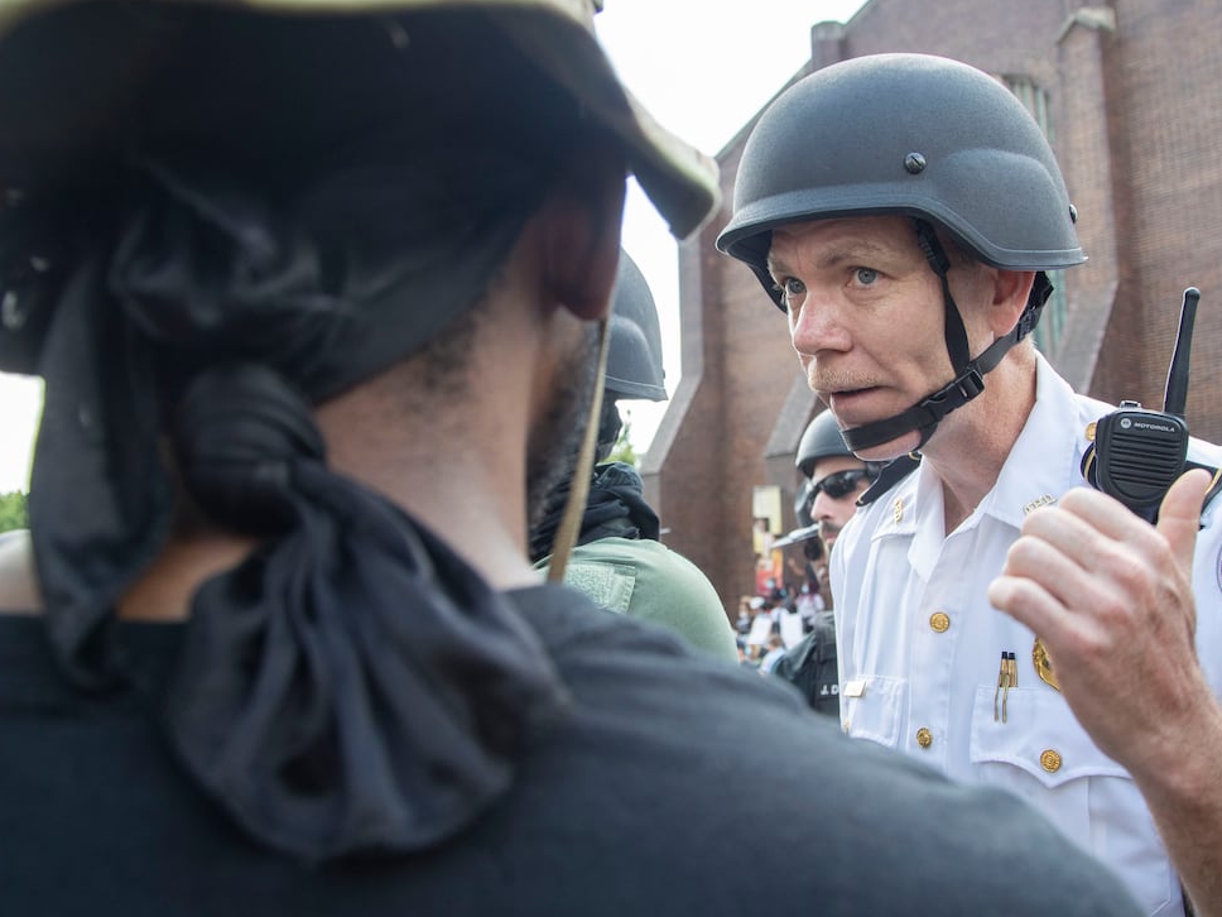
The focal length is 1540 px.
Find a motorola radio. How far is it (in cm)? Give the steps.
Location: (1146, 435)
Edges: (1124, 503), (1198, 291)
Apparent size = √((1198 − 1124)² + (503 − 291)²) = 225 px
Actual size ≈ 16.4 cm
Depth = focal length × actual size / apparent size = 1540 × 16.4 / 225 = 112.2 cm
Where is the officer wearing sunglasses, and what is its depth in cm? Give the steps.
Location: (828, 518)
Edges: (813, 707), (832, 416)
Apparent size = √((832 − 813)² + (707 − 416)²) = 292 px
Actual size ≈ 55.0 cm
Depth = focal length × actual size / apparent size = 1540 × 55.0 / 292 = 290.1 cm
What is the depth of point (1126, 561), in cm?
93.1
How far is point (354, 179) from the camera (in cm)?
65.2
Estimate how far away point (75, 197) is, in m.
0.69
